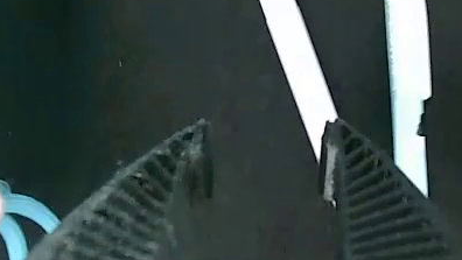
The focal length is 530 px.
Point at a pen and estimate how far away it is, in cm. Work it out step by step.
Pixel: (408, 41)
Endpoints: (389, 70), (430, 67)
Size in pixels = sqrt((430 - 389)^2 + (70 - 67)^2) = 41 px
Physical size: about 1.6 cm
Depth = focal length * physical size / size in pixels = 530 * 1.6 / 41 = 20.7 cm
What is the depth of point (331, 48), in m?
0.21
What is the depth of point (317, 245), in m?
0.21
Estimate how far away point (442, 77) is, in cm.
20.9
